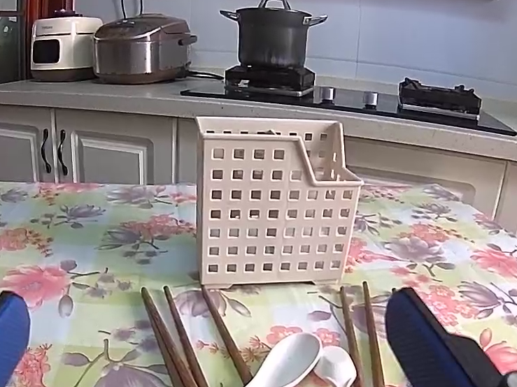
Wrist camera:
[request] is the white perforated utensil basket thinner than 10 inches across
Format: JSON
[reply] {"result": true}
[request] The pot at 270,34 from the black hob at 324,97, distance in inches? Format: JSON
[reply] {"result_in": 10}
